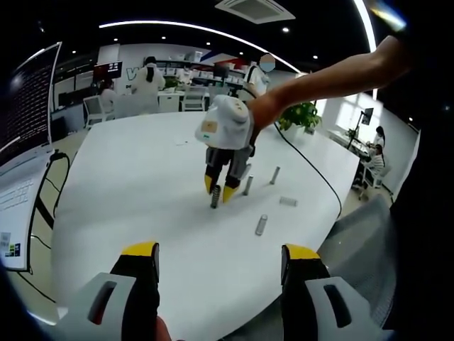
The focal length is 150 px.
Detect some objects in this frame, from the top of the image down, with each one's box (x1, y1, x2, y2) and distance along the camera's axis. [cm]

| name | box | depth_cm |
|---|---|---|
| computer monitor | [214, 64, 230, 80] | 344.9 |
| green potted plant | [164, 77, 180, 92] | 293.7 |
| white office chair | [209, 85, 230, 105] | 222.1 |
| white office chair | [182, 86, 206, 112] | 280.1 |
| green potted plant | [278, 102, 321, 141] | 76.8 |

